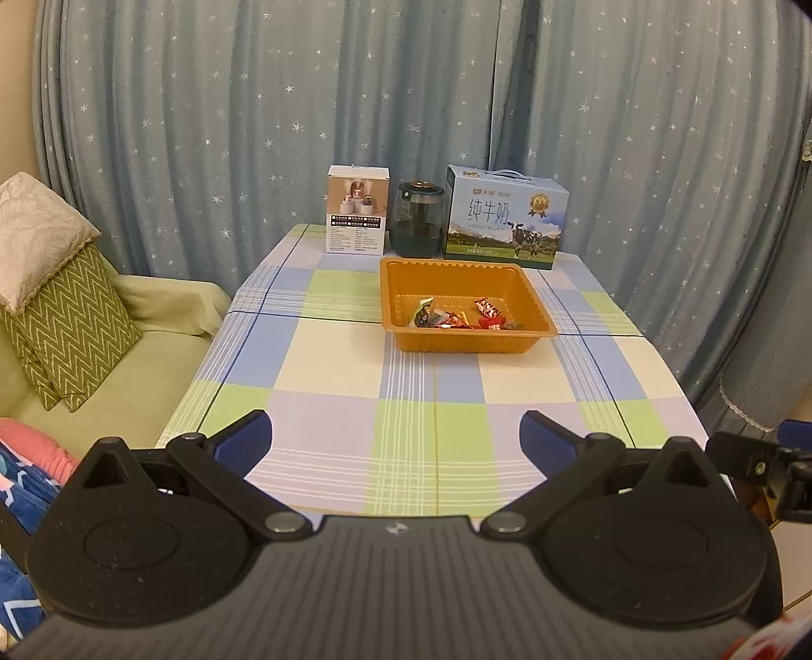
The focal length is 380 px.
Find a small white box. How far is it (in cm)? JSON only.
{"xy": [356, 191], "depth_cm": 78.0}
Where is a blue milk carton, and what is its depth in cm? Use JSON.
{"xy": [506, 214], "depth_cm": 80.6}
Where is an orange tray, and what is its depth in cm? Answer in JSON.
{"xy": [455, 285], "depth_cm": 71.3}
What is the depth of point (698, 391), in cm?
129.1
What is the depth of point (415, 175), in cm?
102.2
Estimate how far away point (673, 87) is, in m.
0.731
